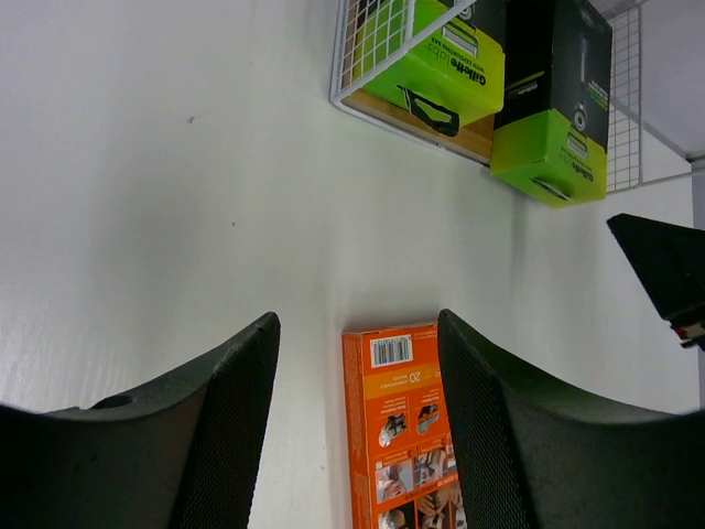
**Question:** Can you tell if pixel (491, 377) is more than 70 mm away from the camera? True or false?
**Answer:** True.

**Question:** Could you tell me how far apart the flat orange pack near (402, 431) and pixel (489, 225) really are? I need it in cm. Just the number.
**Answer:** 20.5

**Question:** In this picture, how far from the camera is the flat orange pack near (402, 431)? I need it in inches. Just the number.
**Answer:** 11.5

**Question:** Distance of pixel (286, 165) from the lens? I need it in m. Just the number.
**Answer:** 0.284

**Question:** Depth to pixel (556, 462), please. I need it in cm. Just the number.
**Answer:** 5.8

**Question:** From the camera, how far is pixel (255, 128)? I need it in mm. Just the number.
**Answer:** 273

